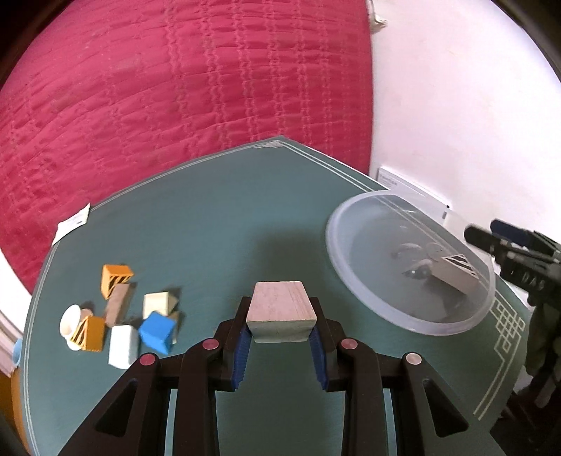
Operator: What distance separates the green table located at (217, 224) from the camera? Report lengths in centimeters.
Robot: 31.4
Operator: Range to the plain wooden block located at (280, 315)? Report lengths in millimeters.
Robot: 92
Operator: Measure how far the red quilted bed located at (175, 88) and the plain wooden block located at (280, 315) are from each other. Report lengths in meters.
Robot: 0.649
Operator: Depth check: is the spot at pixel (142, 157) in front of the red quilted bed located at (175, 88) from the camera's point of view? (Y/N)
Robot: N
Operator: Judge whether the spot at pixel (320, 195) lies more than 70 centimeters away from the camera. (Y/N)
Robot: N
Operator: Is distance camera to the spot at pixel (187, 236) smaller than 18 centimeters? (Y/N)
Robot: N
